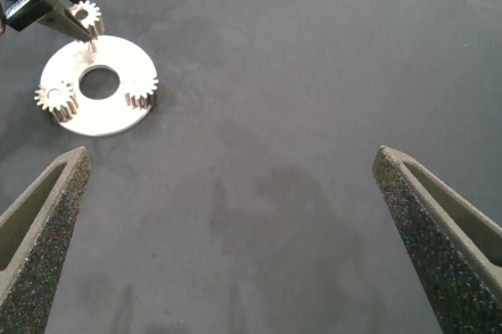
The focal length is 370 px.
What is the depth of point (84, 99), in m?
0.434
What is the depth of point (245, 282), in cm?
37.9
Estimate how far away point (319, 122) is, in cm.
44.9
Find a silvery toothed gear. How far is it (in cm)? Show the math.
Position in the image: (140, 89)
Opposite edges: (124, 93), (155, 93)
Apparent span = 155 - 124 = 31 px
Physical span: about 3.5 cm
Depth = focal length * physical span / apparent span = 370 * 3.5 / 31 = 41.8 cm
